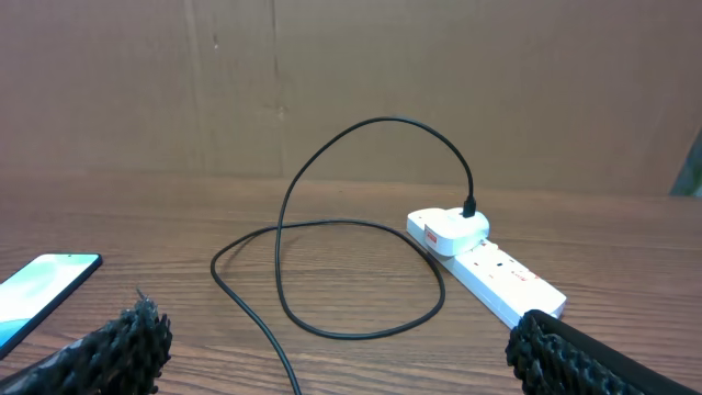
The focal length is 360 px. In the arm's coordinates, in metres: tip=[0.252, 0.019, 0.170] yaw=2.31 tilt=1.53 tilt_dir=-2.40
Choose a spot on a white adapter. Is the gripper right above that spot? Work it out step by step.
White adapter: at (450, 229)
Where the gripper would land: below the picture
Gap right in the picture: about 0.110 m
Gap up in the picture: about 0.259 m
Picture right, in the arm's axes = (cos(yaw), sin(yaw)) = (cos(2.31), sin(2.31)) = (-0.674, 0.739)
Picture up, in the arm's axes = (-sin(yaw), cos(yaw)) = (-0.739, -0.674)
Move = gap right * picture right + gap up * picture up = 0.110 * (-0.674, 0.739) + 0.259 * (-0.739, -0.674) = (-0.266, -0.093) m
Target = tip + move = (0.252, 0.019) + (-0.266, -0.093) = (-0.014, -0.074) m
Distance to move = sqrt((-0.266)^2 + (-0.093)^2) = 0.282 m
Lined up (within 0.02 m)? 0.282 >= 0.02, so no
